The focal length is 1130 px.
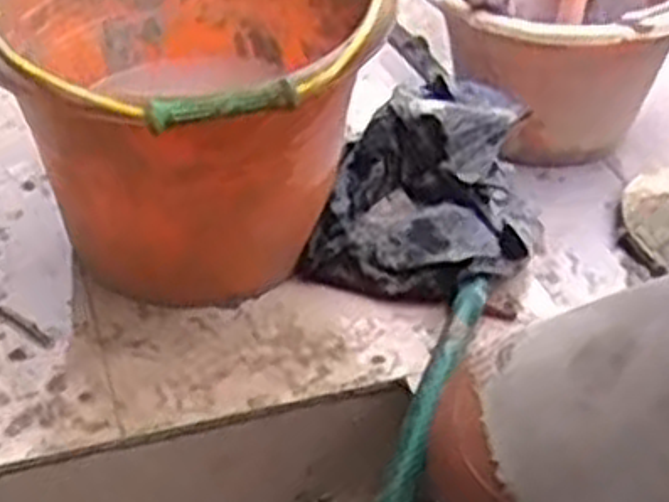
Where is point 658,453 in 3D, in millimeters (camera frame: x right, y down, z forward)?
(135, 85, 487)

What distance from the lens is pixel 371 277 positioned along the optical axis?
76.9cm

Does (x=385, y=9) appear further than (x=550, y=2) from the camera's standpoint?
No

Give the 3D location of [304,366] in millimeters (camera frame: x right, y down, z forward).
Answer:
(-19, 74, 722)

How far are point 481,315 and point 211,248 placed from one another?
17.9 centimetres

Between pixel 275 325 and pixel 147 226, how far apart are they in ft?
0.38

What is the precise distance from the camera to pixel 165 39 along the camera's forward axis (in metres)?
0.86

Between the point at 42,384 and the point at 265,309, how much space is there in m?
0.16

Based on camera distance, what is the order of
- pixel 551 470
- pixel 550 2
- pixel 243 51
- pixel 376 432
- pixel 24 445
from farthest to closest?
1. pixel 550 2
2. pixel 243 51
3. pixel 376 432
4. pixel 24 445
5. pixel 551 470

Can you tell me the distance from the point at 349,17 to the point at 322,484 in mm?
320

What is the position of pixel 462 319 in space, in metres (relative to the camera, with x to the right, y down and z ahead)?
(0.080, 0.043, 0.726)

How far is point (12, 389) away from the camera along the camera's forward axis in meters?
0.69

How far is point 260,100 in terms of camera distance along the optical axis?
1.934ft

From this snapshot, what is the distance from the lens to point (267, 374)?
71.5 centimetres

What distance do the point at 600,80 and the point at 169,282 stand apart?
0.48 metres

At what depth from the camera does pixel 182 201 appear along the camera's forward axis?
0.69 metres

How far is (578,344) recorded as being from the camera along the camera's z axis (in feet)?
1.73

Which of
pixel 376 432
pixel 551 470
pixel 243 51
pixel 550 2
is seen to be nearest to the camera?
pixel 551 470

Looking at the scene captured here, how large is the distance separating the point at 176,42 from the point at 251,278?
21.0 cm

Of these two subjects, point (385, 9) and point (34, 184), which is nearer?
point (385, 9)

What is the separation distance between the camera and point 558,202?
1.04 meters

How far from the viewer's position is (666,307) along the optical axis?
52.0 cm

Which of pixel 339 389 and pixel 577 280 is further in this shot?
pixel 577 280
